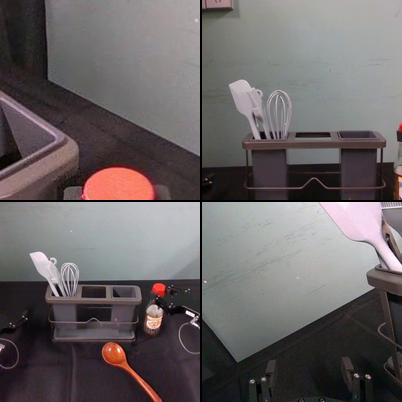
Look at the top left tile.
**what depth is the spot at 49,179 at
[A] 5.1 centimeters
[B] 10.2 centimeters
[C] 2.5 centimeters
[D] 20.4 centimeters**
[D] 20.4 centimeters

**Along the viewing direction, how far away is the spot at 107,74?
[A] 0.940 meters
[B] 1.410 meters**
[A] 0.940 meters

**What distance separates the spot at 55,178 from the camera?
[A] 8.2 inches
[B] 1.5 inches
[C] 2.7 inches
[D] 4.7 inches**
[A] 8.2 inches

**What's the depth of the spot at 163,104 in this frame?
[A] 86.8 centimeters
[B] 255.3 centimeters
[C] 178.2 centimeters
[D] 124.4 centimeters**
[A] 86.8 centimeters

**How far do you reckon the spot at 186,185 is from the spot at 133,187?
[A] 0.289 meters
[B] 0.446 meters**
[A] 0.289 meters

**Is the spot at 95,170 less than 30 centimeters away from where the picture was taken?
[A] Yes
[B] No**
[B] No

